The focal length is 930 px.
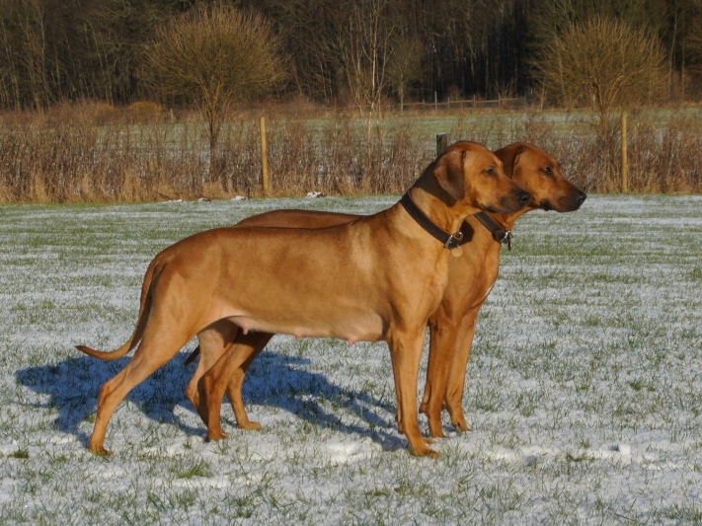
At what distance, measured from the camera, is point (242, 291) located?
16.6 feet

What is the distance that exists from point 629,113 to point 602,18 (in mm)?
12479

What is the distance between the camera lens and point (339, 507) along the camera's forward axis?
418 cm

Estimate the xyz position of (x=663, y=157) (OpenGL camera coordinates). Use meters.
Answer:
(8.97, 3.04, -26.46)

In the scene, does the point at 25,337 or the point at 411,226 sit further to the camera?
the point at 25,337

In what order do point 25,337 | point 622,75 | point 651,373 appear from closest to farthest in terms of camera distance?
1. point 651,373
2. point 25,337
3. point 622,75

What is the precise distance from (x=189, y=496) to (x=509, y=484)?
152 cm

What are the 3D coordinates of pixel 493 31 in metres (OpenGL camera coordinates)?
(11.34, 18.51, -73.64)

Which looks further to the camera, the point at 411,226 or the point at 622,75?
the point at 622,75

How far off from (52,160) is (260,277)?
75.4ft

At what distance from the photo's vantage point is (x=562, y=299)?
10.5m

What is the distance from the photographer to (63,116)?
1072 inches

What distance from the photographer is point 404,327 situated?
4.92 meters

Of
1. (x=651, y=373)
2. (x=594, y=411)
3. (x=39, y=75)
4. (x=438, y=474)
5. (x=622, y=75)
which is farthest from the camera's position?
(x=39, y=75)

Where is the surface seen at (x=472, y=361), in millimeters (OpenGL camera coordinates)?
(983, -799, -7473)

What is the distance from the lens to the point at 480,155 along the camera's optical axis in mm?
4977

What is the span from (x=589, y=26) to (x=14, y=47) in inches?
1510

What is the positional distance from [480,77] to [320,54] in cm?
2137

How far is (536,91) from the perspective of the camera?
40.3 metres

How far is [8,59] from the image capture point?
55785 mm

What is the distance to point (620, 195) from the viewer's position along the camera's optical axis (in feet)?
85.2

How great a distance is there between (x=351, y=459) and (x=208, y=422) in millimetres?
971

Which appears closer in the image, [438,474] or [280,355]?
[438,474]
